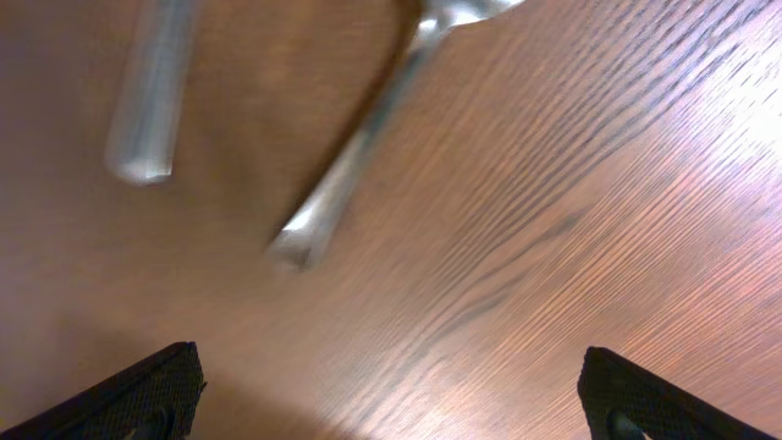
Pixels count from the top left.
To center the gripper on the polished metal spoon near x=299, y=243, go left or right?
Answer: For the polished metal spoon near x=299, y=243, it's left.
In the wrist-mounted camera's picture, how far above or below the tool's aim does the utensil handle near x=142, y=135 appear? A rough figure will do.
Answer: Just 0.03 m up.
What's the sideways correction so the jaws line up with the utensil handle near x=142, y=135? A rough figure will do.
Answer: About 0.11 m left, I think.
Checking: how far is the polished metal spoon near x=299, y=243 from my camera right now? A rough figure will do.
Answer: Estimated at 0.19 m.
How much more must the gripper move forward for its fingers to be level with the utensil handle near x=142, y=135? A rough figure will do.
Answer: 0.10 m along the approach axis.
